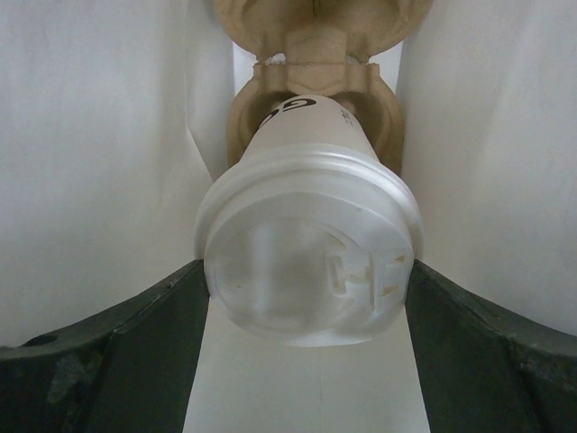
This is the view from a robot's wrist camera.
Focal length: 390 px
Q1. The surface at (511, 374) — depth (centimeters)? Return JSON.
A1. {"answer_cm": 6.7}

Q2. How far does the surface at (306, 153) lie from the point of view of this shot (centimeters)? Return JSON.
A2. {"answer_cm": 12.8}

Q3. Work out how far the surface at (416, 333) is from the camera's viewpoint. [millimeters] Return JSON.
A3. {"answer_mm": 128}

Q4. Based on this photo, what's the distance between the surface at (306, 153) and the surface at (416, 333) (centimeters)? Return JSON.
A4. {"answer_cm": 7.0}

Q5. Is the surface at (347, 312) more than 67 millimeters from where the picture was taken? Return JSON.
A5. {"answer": true}

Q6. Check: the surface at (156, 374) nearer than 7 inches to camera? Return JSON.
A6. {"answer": true}

